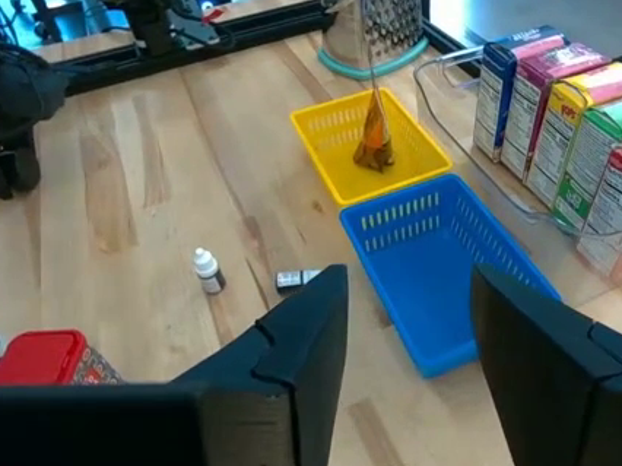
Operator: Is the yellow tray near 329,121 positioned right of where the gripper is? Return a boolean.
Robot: False
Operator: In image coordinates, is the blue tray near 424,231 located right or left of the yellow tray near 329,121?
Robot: Right.
